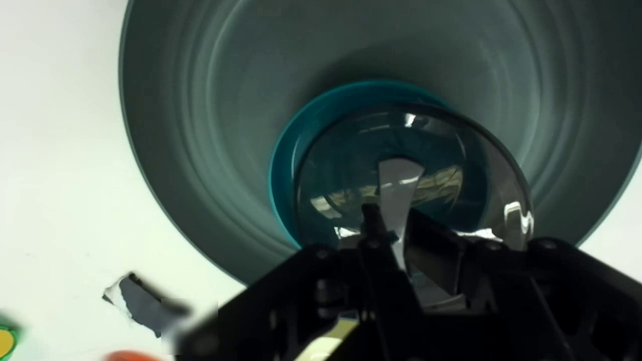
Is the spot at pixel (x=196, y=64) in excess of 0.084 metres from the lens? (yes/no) Yes.
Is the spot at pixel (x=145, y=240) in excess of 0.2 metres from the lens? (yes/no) Yes.
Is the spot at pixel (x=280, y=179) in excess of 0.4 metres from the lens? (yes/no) No.
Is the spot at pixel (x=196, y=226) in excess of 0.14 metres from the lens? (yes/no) Yes.
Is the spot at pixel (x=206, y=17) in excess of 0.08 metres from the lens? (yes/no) Yes.
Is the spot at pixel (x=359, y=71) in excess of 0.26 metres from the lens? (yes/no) No.
